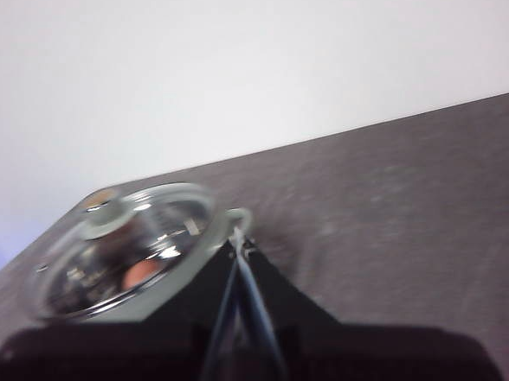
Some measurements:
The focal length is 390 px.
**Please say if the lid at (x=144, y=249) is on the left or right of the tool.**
left

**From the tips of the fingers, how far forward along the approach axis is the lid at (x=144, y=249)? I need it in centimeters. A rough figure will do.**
35cm

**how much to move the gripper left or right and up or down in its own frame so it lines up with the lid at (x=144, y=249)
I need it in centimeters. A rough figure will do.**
13cm to the left and 22cm down

